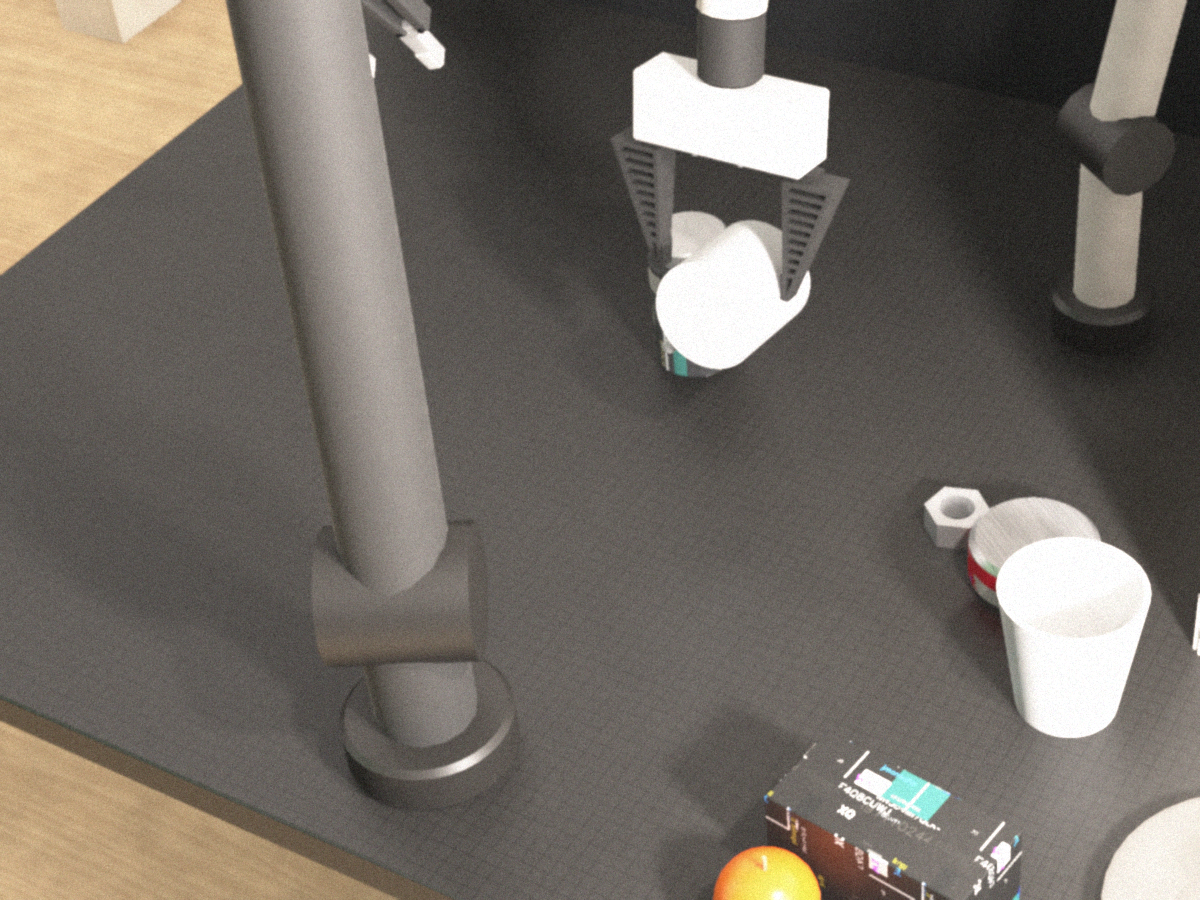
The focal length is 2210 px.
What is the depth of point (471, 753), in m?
1.34
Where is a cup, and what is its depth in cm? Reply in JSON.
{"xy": [1071, 607], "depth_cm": 137.4}
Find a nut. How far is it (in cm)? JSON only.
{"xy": [949, 509], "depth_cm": 150.9}
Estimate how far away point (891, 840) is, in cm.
121.5
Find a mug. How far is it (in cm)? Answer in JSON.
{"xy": [727, 296], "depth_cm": 144.9}
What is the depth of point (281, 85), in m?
1.08
